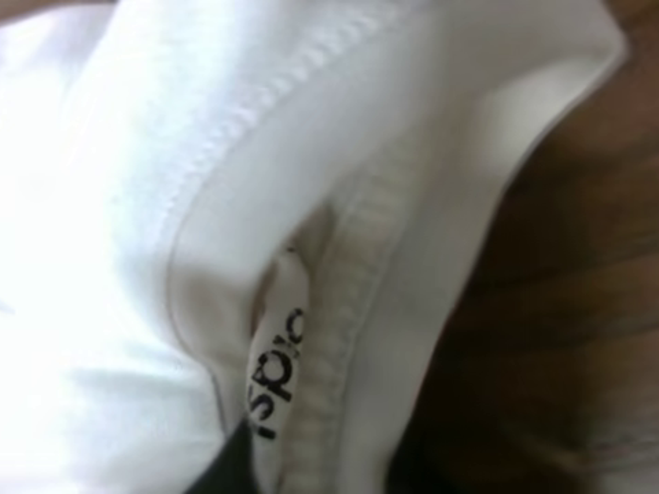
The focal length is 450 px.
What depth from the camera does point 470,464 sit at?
9.3cm

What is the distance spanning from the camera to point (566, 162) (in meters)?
0.090

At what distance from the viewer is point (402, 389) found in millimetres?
97

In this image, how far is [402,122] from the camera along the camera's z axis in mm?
102

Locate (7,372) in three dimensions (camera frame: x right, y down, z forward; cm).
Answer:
(-10.8, 4.2, 14.7)

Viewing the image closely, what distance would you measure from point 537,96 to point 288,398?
8.1cm

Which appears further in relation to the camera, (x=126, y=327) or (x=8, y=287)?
(x=8, y=287)

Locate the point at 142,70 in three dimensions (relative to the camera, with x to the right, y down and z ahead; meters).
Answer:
(-0.054, -0.051, 0.127)

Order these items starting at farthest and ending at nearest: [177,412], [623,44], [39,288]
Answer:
[39,288], [177,412], [623,44]

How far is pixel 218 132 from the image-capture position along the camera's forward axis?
0.392ft

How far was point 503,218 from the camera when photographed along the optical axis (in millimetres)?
93

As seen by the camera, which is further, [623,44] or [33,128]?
[33,128]

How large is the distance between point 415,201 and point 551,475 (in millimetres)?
62

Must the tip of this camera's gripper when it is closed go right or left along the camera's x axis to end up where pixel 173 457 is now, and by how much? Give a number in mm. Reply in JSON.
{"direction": "left", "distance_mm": 41}

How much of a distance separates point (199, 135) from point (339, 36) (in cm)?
4.5

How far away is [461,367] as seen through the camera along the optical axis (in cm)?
9.5

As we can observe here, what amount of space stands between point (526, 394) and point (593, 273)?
0.028 metres

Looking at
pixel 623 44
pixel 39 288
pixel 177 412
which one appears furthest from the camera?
pixel 39 288

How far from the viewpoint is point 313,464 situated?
0.089m

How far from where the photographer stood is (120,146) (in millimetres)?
130

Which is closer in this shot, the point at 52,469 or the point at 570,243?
the point at 570,243

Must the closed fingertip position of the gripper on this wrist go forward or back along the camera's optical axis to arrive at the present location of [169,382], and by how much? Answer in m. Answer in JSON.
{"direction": "forward", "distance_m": 0.025}

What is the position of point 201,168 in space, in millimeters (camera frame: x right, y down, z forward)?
(-35, -22, 121)

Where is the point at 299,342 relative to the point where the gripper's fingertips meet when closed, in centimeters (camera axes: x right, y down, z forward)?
(-0.5, -1.3, 0.3)

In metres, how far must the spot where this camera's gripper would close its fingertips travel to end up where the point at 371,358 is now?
0.015

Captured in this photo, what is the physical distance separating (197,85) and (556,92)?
0.089 meters

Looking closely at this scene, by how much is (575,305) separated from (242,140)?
0.087 m
